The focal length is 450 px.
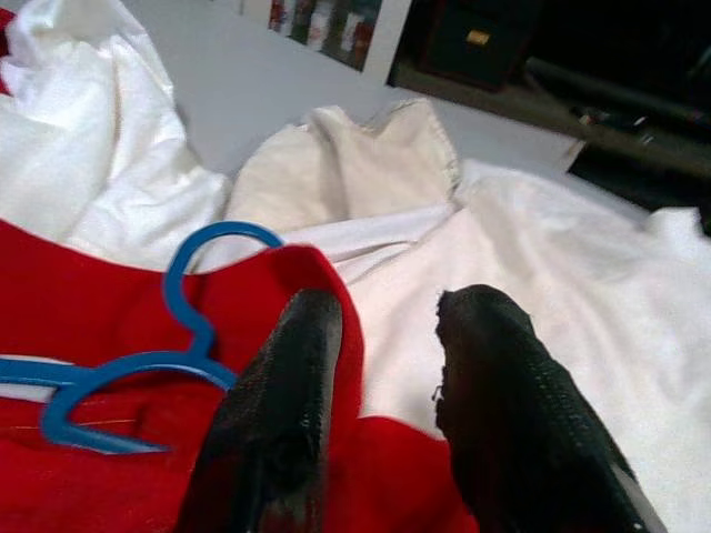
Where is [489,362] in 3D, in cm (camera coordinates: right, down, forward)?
(2.3, 1.7, 7.6)

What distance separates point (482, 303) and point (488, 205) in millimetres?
347

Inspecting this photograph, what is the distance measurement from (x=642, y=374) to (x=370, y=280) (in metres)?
0.20

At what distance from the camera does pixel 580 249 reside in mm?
426

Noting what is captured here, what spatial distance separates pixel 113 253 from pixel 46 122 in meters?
0.13

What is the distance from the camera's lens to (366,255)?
299 millimetres

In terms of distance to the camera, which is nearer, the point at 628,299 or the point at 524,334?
the point at 524,334

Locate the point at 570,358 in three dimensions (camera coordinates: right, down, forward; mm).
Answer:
(144, 65, 301)

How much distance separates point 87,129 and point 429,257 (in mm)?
270

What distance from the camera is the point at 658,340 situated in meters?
0.34

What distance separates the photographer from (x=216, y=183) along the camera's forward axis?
1.227ft

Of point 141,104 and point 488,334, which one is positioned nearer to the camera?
point 488,334

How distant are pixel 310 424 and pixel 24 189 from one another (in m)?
0.31

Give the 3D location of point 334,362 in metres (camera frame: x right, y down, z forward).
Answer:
(-0.004, 0.018, 0.079)

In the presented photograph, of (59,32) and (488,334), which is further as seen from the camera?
(59,32)

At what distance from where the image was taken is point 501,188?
1.521 feet

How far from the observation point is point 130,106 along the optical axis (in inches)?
14.50

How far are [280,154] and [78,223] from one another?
16.8 cm

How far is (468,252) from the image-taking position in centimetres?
34.8

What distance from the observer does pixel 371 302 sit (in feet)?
0.89

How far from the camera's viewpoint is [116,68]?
0.38 meters
